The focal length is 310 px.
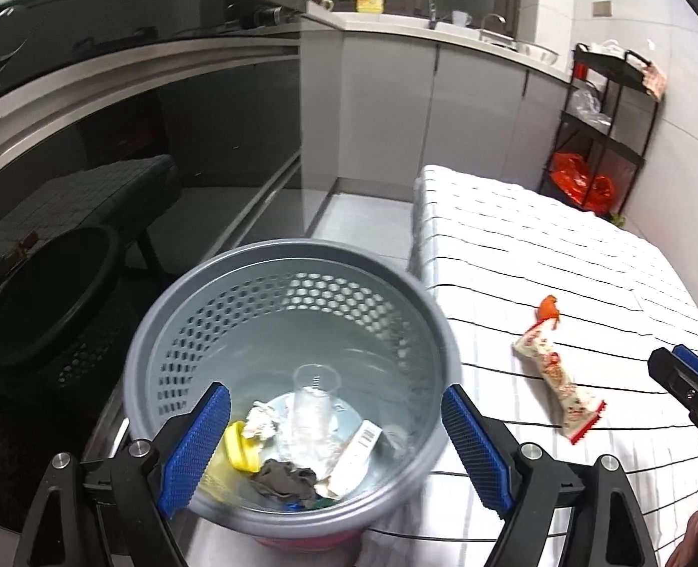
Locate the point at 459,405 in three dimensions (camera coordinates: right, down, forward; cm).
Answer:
(3.8, 4.1, 9.5)

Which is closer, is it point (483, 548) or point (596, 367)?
point (483, 548)

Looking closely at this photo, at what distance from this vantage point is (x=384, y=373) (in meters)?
0.324

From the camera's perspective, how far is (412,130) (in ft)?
3.611

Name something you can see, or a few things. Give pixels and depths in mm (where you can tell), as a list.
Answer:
- grey rag (286,481)
- clear cup (314,396)
- crumpled tissue (261,421)
- white tube (357,451)
- bin (286,291): 335 mm
- yellow lid (236,446)

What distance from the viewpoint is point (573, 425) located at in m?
0.179

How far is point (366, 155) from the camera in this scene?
1.211 meters

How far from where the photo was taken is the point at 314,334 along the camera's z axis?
364mm

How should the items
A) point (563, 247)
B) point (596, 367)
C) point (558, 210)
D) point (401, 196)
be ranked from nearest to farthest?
point (596, 367)
point (563, 247)
point (558, 210)
point (401, 196)

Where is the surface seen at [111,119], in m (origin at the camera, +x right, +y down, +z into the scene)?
(-0.208, -0.153, 0.184)

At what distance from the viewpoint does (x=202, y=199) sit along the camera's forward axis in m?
0.373

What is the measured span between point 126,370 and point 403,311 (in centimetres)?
24.5

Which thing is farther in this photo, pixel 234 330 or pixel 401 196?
pixel 401 196

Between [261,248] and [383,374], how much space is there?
0.186 meters

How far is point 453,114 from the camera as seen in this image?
3.342 ft

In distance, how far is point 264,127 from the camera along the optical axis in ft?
1.664

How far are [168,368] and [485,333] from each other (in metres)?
0.292

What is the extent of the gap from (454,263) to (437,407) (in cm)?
18.3
